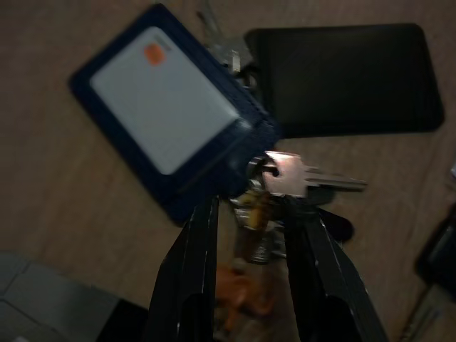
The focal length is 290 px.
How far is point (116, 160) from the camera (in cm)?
15.6
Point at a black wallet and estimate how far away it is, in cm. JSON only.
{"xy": [343, 78], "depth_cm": 16.2}
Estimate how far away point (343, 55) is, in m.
0.165
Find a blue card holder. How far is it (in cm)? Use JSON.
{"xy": [167, 115], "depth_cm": 15.1}
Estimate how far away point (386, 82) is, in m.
0.162
